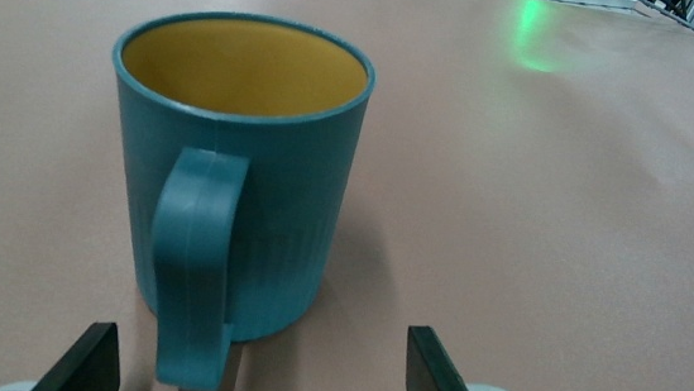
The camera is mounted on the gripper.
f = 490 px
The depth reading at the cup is 13.0 centimetres.
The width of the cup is 7.0 centimetres.
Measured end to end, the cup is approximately 11.7 centimetres.
